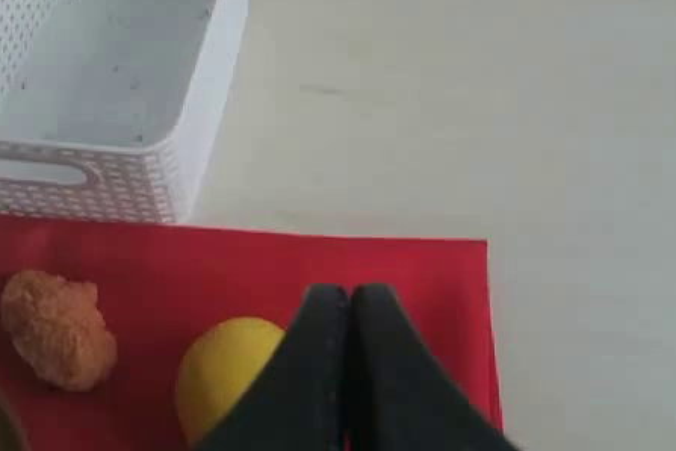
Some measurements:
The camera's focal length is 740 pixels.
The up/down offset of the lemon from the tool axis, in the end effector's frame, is 12 centimeters down.
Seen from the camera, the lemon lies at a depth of 30 centimeters.
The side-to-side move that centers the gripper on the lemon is 5 centimeters to the left.
